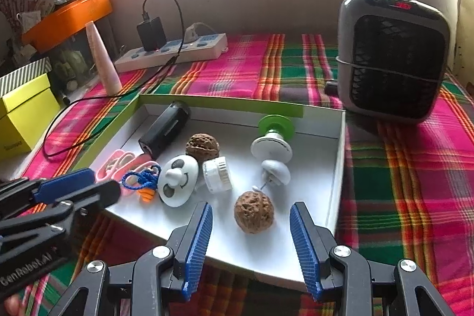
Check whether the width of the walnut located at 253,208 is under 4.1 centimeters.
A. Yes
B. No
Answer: A
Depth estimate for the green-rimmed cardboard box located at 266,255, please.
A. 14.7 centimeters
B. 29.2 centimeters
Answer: A
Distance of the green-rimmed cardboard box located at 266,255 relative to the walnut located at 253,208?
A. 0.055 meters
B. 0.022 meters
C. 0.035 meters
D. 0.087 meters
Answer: C
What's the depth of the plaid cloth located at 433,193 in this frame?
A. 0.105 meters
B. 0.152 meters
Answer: B
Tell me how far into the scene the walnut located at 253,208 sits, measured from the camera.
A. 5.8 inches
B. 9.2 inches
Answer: A
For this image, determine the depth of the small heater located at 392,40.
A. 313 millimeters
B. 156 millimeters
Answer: B
